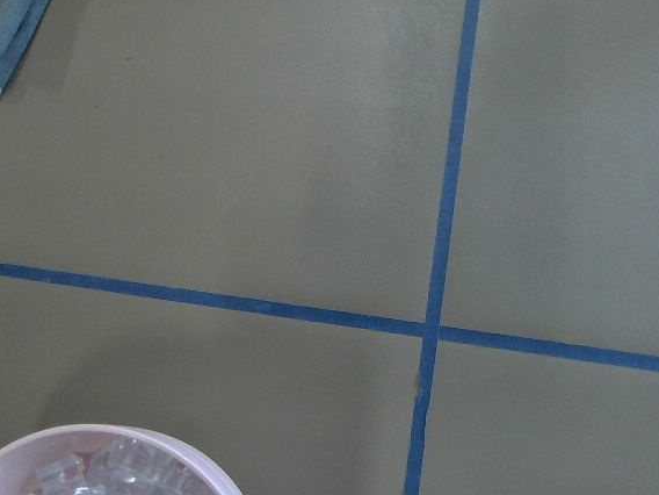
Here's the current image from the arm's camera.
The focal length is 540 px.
What is the distance between the camera and the spot at column 254, row 20? -> Close to 42.4 cm.
How far apart, point to point, are the spot at column 464, row 6 and the spot at column 52, row 260? -> Roughly 36.8 cm.
Depth estimate for the spot at column 88, row 308, please. -> Depth: 40.4 cm.
how far away is the spot at column 267, row 373 from the spot at column 36, row 468 -> I get 15.4 cm.
